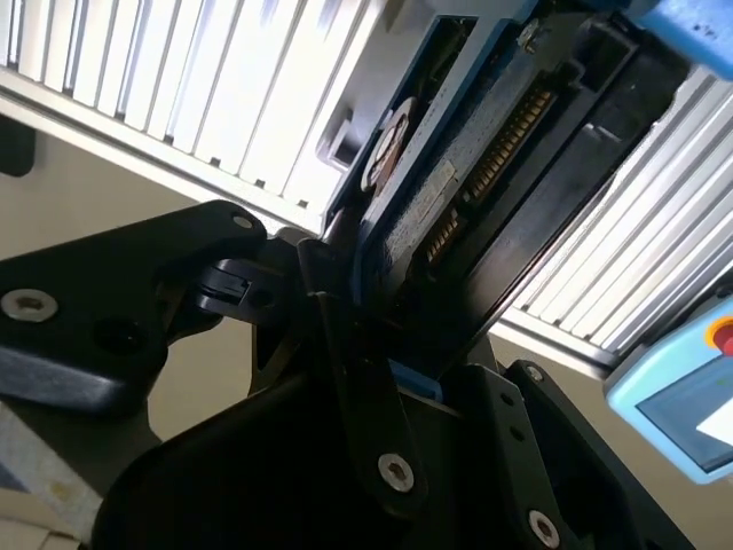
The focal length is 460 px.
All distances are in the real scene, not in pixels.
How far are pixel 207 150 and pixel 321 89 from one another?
0.109 m

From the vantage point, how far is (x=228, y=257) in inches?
4.04

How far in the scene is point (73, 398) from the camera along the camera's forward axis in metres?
0.062

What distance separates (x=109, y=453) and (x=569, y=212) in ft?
0.297

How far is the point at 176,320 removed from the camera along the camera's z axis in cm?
9.7

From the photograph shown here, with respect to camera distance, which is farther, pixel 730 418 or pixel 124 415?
pixel 730 418

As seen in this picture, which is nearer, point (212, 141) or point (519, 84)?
point (519, 84)

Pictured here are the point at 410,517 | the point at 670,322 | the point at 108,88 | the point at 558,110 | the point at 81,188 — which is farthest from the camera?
the point at 81,188

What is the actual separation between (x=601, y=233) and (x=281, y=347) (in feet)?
1.246

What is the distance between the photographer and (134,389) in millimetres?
65

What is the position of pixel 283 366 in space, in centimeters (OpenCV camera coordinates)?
(-1.7, 2.0, 9.7)

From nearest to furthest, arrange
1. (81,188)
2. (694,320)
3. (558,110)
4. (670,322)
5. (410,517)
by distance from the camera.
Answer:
(410,517)
(558,110)
(694,320)
(670,322)
(81,188)

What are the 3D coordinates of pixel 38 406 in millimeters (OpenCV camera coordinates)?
(-45, 18, 62)

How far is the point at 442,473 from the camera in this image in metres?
0.080

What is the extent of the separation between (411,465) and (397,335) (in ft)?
0.147

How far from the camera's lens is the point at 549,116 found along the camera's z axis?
0.301 ft

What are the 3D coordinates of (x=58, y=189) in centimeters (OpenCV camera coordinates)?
(-88.8, -24.1, 130.6)

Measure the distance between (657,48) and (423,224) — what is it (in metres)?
0.058

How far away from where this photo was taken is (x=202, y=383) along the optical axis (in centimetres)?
153.0

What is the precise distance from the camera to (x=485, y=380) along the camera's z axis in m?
0.101

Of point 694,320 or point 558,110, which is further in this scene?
point 694,320

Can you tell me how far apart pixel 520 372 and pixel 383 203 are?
62 millimetres

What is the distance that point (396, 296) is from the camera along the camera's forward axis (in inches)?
4.43
